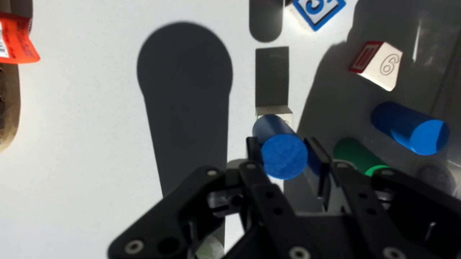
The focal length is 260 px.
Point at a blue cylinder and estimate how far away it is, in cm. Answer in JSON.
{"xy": [418, 131], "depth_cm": 19.7}
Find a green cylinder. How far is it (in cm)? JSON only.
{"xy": [351, 151], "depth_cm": 24.1}
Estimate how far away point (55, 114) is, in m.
0.256
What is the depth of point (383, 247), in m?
0.071
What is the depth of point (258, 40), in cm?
23.3
